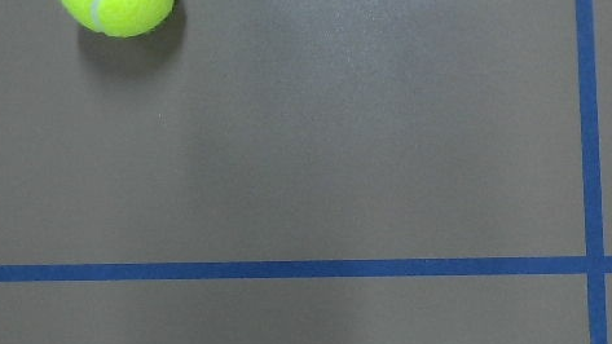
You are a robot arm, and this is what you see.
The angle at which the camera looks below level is 80 deg.
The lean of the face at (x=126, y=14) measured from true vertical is 26 deg.
